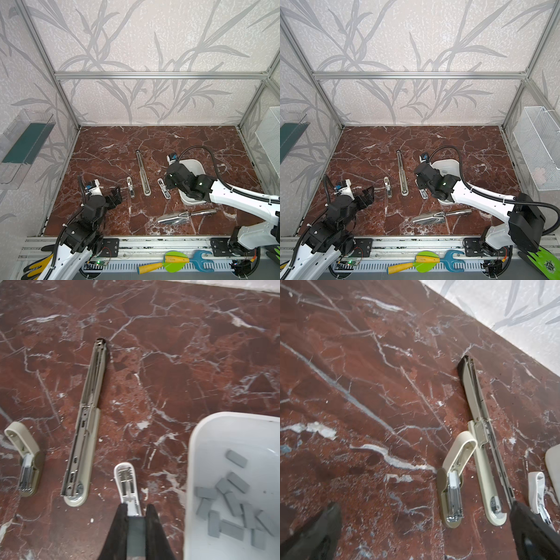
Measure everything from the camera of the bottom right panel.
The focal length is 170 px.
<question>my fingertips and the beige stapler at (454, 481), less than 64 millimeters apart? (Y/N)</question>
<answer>N</answer>
